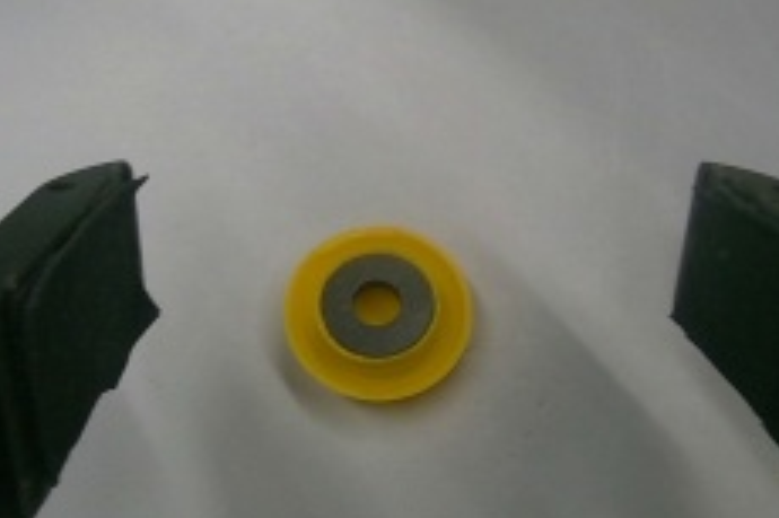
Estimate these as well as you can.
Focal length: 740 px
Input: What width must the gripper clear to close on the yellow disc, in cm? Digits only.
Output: 2.9
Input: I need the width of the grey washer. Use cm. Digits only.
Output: 1.8
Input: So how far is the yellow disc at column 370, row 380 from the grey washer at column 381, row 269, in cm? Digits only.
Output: 1.8
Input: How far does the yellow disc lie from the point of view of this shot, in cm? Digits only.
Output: 11.1
